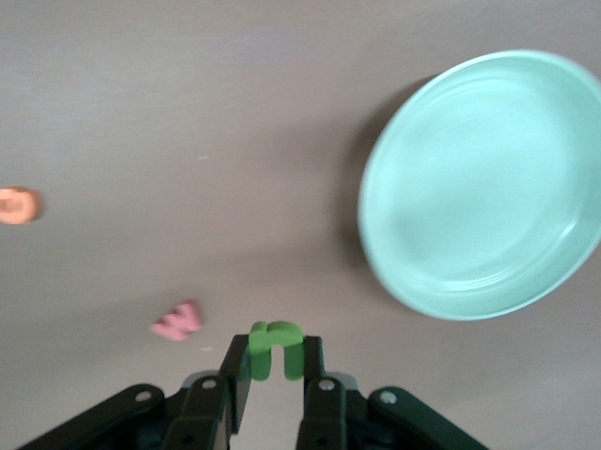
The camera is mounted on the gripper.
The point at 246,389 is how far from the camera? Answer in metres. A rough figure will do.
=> ~0.15 m
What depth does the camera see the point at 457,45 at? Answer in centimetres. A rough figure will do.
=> ~25 cm
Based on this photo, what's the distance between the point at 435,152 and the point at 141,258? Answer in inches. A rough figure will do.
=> ~9 in
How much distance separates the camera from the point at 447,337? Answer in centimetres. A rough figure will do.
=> ~32 cm
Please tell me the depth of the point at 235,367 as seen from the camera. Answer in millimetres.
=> ~132 mm
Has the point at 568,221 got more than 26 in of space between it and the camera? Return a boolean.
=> false
